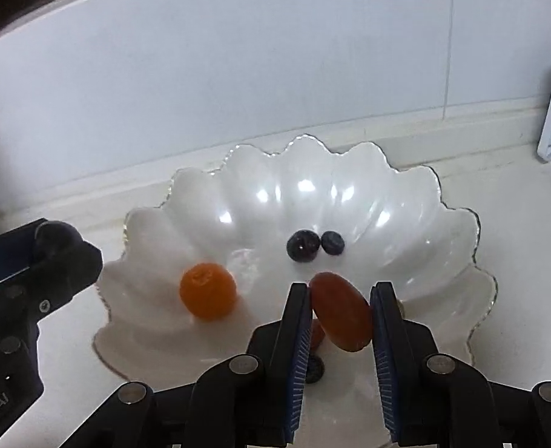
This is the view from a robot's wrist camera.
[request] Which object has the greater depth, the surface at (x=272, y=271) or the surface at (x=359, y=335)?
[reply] The surface at (x=272, y=271) is further away.
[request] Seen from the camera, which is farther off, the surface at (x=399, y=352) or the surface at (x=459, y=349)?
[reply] The surface at (x=459, y=349).
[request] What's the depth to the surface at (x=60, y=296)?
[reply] Maybe 12.0 centimeters.
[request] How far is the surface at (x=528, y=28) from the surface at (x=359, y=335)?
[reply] My estimate is 39.3 centimeters.
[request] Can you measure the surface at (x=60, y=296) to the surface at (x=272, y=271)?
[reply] Looks like 21.0 centimeters.
